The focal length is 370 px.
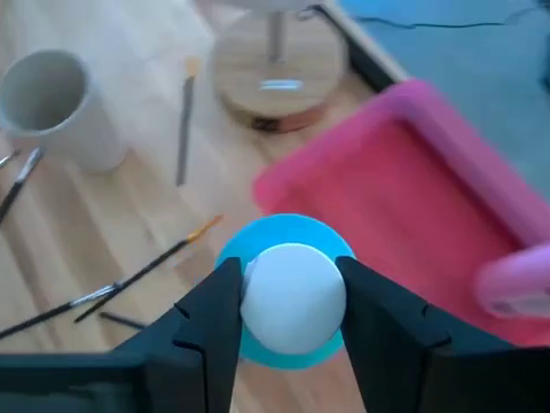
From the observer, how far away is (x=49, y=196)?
0.380m

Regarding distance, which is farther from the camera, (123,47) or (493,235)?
(123,47)

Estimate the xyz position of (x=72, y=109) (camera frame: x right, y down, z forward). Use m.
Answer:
(-0.196, -0.094, 0.350)

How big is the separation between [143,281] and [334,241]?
28.4cm

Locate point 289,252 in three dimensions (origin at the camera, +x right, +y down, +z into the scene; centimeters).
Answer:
(0.3, 1.2, 9.4)

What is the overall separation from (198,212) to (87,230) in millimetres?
115

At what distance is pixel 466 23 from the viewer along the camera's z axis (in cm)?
149.8

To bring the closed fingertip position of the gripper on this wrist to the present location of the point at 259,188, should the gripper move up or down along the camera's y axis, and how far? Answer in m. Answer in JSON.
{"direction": "up", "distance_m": 0.034}

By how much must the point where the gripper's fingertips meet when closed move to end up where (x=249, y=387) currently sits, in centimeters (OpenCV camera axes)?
(-2.9, 13.9, 21.3)

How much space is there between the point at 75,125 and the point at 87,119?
0.038ft

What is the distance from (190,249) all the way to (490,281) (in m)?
0.268

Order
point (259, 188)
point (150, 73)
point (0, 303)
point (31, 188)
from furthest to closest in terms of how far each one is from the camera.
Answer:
point (150, 73) → point (31, 188) → point (0, 303) → point (259, 188)

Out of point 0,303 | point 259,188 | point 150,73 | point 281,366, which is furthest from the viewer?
point 150,73

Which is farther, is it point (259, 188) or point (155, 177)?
point (155, 177)

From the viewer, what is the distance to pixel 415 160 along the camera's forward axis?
384mm

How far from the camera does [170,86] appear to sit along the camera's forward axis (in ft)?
1.376

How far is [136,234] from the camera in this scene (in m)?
0.366

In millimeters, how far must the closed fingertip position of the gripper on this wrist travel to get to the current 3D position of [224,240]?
260

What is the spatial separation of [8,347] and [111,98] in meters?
0.276

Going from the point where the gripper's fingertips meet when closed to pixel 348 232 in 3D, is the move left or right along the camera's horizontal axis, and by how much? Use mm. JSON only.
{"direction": "right", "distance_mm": 65}

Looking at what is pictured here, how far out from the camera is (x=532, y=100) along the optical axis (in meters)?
1.384

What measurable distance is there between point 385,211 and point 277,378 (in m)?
0.185

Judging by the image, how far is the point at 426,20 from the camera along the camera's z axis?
150.6 cm

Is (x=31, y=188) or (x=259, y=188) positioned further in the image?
(x=31, y=188)

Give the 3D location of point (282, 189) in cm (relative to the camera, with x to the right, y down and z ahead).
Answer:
(0.7, -1.7, 37.4)

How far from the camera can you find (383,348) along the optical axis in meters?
0.073

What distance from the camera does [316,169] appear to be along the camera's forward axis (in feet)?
1.247
